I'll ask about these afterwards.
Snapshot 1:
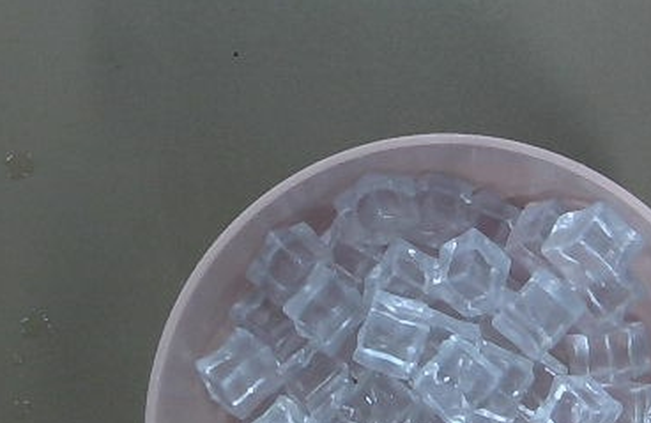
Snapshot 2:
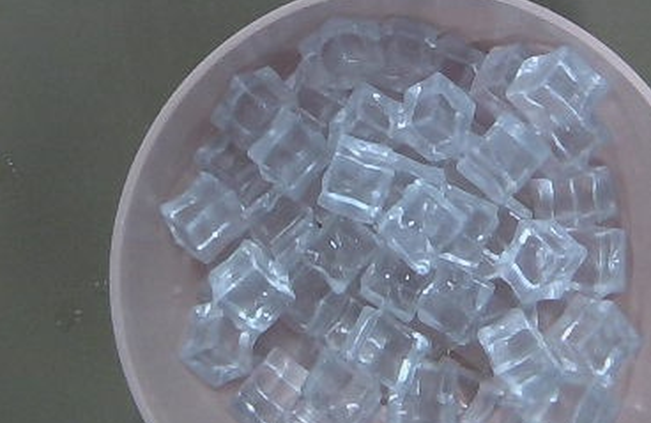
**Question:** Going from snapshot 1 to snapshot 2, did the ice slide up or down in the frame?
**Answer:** Up

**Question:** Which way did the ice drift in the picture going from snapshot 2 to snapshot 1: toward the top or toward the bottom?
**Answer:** Toward the bottom

